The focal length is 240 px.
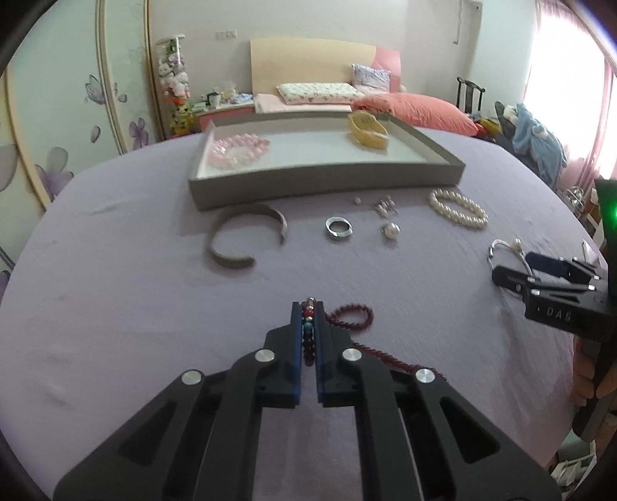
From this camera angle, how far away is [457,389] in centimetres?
10.9

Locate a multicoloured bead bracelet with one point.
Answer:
(308, 327)

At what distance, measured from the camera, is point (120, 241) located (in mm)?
182

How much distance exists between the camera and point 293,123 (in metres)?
0.35

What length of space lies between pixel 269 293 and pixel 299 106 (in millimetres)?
1734

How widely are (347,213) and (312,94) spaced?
5.620ft

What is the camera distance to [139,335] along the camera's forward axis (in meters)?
0.12

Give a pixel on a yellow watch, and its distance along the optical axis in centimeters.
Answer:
(368, 131), 33.3 centimeters

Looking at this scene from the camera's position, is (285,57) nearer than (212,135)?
No

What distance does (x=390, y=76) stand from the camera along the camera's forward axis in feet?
5.88

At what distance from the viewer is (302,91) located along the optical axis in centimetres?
151.6

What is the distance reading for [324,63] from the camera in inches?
64.51

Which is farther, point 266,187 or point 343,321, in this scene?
point 266,187

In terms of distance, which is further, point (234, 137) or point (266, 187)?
point (234, 137)

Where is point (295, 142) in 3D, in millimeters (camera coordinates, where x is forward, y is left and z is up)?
(324, 19, 162)

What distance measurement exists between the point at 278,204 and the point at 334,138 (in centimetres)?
19.1

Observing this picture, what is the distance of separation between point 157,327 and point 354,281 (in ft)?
0.47

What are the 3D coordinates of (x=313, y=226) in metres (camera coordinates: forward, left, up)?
(0.202, -0.005, 0.022)

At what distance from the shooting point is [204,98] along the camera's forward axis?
1634 mm
